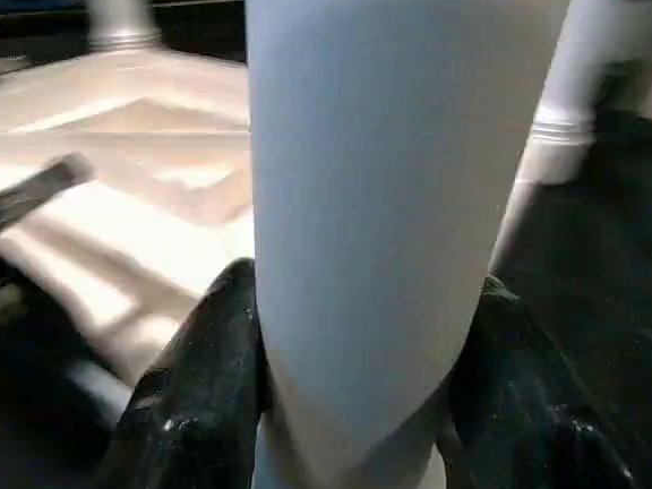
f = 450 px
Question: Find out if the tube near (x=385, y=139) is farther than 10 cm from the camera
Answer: No

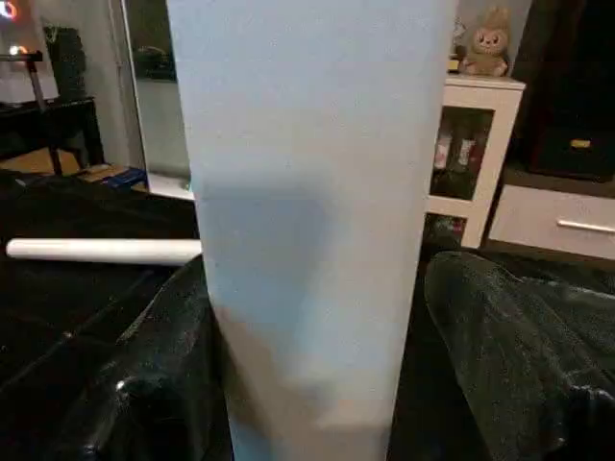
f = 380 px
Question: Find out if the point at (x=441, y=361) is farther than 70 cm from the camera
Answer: No

